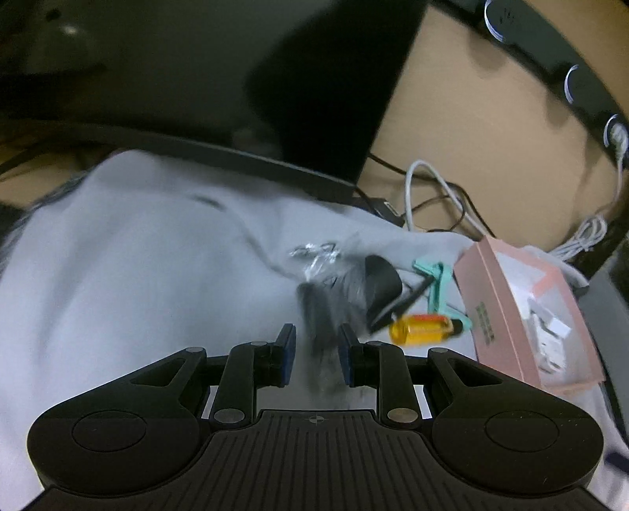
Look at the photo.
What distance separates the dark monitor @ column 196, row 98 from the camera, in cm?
18.0 cm.
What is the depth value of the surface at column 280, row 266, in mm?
254 mm.
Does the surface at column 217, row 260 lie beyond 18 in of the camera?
No.
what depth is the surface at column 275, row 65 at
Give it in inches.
6.7 in.
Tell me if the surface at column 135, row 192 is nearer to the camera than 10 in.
Yes.
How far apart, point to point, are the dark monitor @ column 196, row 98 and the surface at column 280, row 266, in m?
0.157 m.
